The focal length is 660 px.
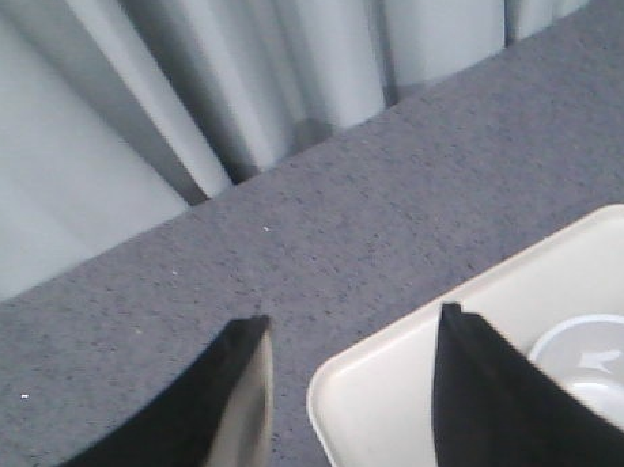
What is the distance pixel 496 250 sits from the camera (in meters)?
0.523

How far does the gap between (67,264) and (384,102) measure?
328mm

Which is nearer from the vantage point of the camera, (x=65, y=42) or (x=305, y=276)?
(x=65, y=42)

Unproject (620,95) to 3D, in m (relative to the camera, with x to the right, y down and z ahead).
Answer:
(0.275, -0.123, 0.580)

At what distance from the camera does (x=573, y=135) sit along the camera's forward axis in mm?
569

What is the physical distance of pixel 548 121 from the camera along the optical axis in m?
0.582

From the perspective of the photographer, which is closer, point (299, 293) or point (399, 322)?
point (399, 322)

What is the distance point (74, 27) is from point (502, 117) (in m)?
0.363

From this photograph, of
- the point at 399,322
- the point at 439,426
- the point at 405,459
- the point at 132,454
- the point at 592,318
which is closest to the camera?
the point at 132,454

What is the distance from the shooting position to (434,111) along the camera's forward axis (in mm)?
618

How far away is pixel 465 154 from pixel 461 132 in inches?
1.05

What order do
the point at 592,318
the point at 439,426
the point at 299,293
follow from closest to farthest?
the point at 439,426 → the point at 592,318 → the point at 299,293

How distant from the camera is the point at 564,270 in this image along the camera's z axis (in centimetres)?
49.7

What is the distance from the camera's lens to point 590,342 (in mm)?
404

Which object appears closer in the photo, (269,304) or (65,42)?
(65,42)

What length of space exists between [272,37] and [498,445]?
0.517m

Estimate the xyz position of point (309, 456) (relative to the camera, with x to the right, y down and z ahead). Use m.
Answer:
(-0.001, 0.154, 0.469)

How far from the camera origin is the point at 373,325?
20.15 inches

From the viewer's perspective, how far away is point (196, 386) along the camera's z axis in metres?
0.091

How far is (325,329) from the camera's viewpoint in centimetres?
52.0

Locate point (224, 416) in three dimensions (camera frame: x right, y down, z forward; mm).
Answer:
(-11, 23, 85)

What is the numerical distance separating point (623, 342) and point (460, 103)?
29.6 cm

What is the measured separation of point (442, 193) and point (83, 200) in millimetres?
300
